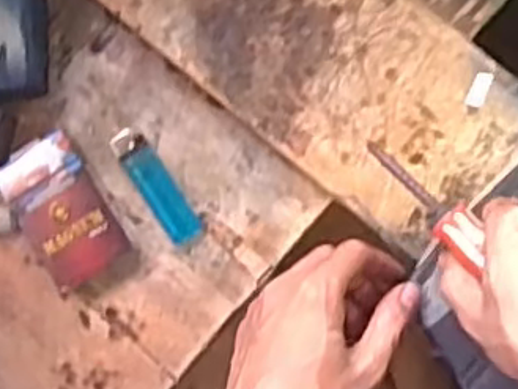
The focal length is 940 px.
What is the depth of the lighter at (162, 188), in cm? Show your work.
Edges: (119, 132), (195, 242)
Physical size ≈ 8.8 cm
Size in pixels = √((195 − 119)² + (242 − 132)²) = 134 px
Depth = focal length × physical size ÷ size in pixels = 940 × 8.8 ÷ 134 = 61.7 cm
